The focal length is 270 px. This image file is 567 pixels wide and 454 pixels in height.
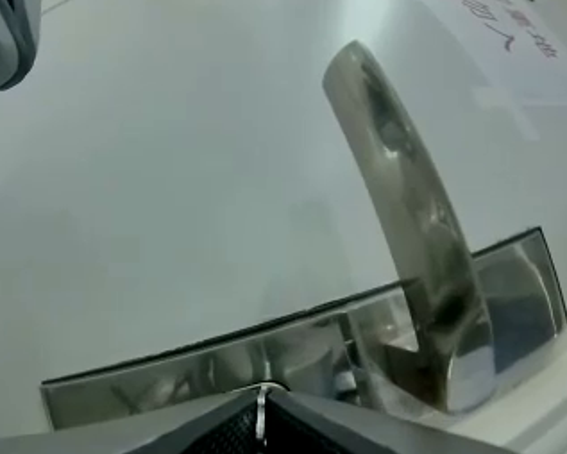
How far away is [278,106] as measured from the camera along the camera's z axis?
0.167m

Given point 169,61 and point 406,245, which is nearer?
point 406,245

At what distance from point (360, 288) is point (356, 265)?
1.2cm

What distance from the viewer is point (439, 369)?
0.067 m

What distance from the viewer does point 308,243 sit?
13.9cm

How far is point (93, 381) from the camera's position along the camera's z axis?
0.111 meters

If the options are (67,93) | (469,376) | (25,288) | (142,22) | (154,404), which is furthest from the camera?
(142,22)

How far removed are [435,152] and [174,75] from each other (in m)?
0.185

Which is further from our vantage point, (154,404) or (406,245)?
(154,404)

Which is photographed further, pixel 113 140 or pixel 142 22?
pixel 142 22

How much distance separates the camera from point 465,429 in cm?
10.3

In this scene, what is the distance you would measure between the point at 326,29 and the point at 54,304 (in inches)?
10.79

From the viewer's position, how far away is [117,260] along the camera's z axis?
0.134 m

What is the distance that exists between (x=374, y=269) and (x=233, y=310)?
0.075 m

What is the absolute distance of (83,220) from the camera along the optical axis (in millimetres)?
141

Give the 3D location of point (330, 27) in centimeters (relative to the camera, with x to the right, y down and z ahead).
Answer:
(3.9, -16.1, 19.5)

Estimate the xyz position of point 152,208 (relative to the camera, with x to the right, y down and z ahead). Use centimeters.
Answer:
(-7.4, -1.2, 14.4)

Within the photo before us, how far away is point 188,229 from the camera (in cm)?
14.0

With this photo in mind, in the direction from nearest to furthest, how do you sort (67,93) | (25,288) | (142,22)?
(25,288), (67,93), (142,22)

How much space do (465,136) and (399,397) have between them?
0.551 feet

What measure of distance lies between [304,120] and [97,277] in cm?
15.4

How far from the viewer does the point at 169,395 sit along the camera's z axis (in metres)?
0.108

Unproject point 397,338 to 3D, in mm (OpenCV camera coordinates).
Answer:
(51, 48, 108)
